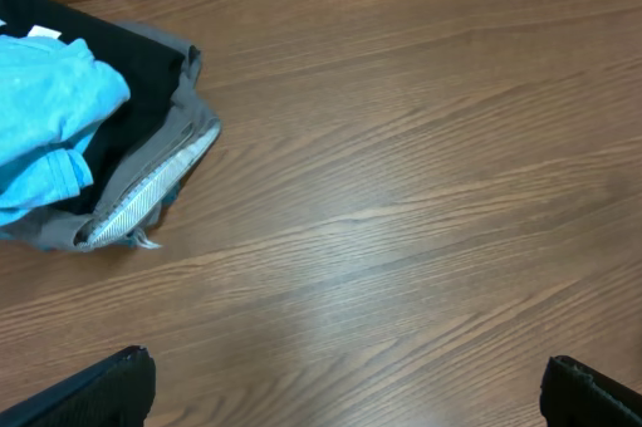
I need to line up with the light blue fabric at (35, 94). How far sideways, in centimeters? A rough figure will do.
27 cm left.
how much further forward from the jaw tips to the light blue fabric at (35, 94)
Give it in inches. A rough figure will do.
About 11 in.
